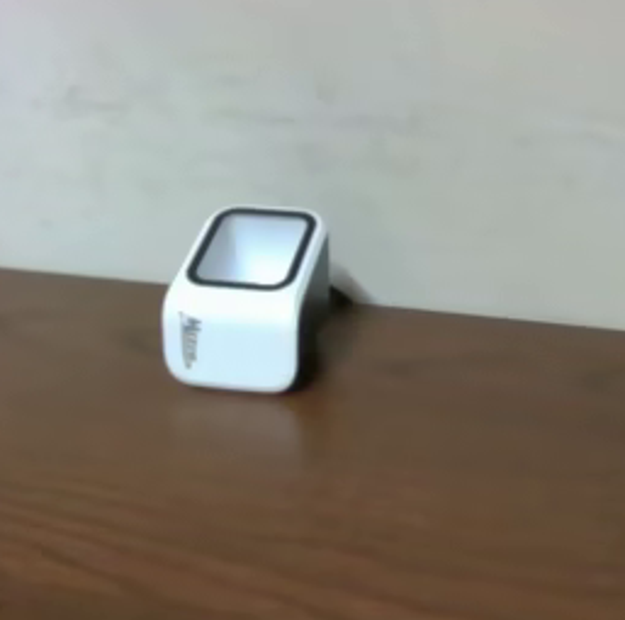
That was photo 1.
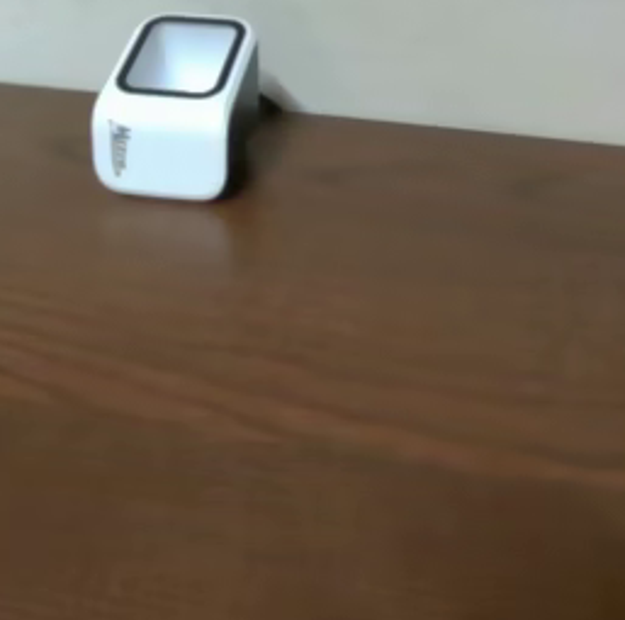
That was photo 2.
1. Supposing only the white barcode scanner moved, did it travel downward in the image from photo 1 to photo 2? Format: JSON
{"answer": "no"}
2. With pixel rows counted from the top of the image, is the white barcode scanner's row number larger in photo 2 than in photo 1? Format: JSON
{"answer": "no"}
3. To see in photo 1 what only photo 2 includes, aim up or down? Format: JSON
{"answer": "down"}
